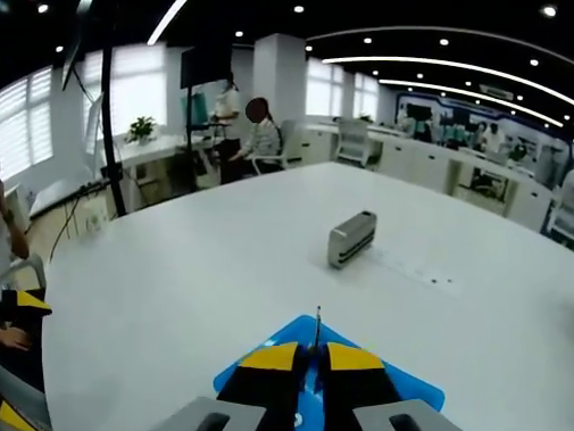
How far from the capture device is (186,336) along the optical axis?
0.839ft

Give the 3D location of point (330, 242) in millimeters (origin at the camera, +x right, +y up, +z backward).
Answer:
(69, -44, -380)

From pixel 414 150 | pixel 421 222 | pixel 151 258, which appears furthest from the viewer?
pixel 414 150

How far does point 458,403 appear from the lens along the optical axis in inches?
5.78

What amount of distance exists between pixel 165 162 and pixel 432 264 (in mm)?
2592

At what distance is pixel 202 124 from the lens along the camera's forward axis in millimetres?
1617

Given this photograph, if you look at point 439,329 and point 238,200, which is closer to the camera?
point 439,329

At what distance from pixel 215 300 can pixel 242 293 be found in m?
0.04

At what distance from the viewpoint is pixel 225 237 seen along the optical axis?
479 mm

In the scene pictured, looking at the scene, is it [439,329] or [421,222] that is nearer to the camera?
[439,329]

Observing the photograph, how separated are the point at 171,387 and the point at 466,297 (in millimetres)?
440

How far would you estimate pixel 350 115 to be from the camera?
230.45 inches

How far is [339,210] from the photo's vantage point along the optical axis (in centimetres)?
60.2

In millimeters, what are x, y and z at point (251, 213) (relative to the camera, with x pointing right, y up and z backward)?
(-86, 6, -584)

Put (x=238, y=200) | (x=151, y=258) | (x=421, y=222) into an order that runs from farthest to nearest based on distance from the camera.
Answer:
1. (x=238, y=200)
2. (x=421, y=222)
3. (x=151, y=258)

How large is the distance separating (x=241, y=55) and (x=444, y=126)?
185.97 inches

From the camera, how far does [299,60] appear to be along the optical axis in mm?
3720

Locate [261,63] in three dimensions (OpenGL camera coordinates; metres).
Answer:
(-0.500, 2.696, -3.625)

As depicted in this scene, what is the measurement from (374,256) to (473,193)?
4.32m

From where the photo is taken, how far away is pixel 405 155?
2327 mm

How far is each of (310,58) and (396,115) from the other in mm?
2715

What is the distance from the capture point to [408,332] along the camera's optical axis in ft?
0.83

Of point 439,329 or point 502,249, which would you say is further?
point 502,249
